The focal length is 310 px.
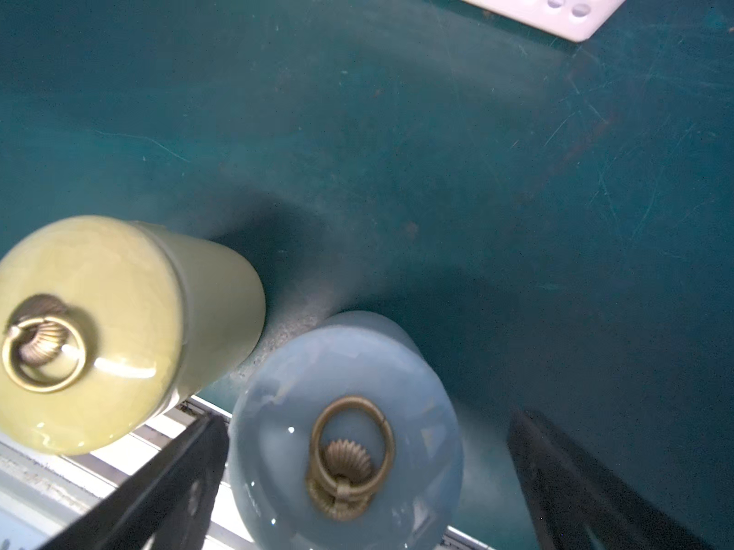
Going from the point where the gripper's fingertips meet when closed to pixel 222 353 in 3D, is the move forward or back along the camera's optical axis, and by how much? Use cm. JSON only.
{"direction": "forward", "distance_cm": 5.4}

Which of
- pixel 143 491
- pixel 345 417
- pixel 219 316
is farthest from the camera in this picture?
pixel 219 316

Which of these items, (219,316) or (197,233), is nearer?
(219,316)

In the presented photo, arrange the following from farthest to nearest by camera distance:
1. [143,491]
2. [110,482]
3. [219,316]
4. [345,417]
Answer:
[110,482] > [219,316] > [345,417] > [143,491]

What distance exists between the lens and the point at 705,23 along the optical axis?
200 millimetres

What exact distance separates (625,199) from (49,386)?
0.30 meters

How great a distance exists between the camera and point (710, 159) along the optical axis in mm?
197

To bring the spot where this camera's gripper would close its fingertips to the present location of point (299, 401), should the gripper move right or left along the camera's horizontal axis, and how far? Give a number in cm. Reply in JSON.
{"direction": "left", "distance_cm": 2.1}

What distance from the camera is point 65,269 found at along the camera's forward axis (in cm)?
10.9

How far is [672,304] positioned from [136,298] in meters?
0.29

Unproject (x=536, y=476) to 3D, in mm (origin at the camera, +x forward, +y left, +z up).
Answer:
(88, -47, -52)

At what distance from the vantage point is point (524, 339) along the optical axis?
19.7cm

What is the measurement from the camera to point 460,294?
0.20 m

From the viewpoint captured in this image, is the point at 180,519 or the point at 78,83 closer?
the point at 180,519

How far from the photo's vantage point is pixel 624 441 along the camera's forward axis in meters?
0.19

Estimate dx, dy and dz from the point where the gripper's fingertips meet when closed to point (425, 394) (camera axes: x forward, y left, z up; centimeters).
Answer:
(0.8, -2.0, 1.0)

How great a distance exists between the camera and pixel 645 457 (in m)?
0.19

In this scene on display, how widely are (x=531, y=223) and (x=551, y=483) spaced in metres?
0.15

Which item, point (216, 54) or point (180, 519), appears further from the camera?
point (216, 54)

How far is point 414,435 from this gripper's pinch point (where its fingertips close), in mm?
17

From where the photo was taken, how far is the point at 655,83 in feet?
0.66

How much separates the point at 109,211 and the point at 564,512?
0.904 feet

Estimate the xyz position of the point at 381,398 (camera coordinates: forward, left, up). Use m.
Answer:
(0.101, -0.005, -0.037)

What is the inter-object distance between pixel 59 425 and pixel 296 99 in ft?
0.65

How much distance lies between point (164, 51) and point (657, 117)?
0.33m

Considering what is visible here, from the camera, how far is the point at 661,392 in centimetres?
19.3

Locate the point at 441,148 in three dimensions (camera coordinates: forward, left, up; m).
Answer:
(0.202, -0.049, 0.078)
